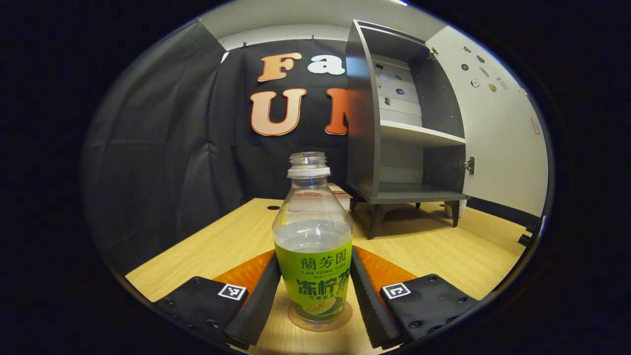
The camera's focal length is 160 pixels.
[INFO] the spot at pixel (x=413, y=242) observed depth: 0.351 meters.
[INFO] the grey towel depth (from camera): No grey towel visible.
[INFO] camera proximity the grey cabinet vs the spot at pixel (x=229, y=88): The grey cabinet.
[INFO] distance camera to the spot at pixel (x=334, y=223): 0.102 meters.
